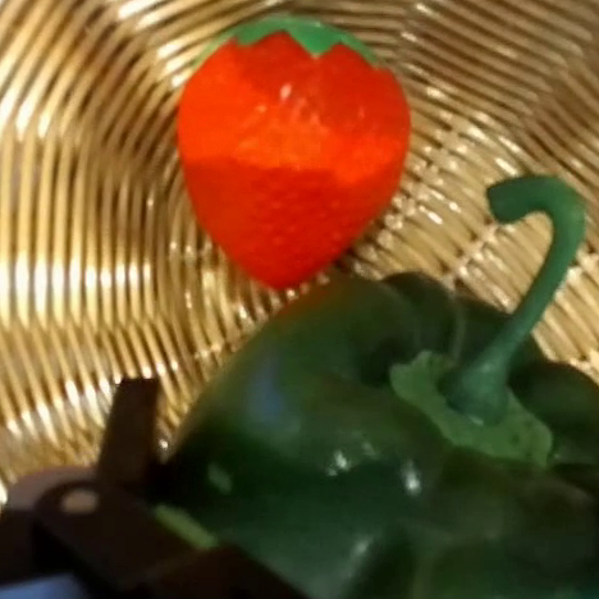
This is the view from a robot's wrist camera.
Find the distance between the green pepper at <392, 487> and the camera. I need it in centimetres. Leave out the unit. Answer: 13.5
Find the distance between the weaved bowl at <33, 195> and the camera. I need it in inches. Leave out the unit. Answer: 7.4
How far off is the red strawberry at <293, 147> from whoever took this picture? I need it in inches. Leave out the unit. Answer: 6.8
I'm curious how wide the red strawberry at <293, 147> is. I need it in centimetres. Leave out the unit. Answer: 4.4
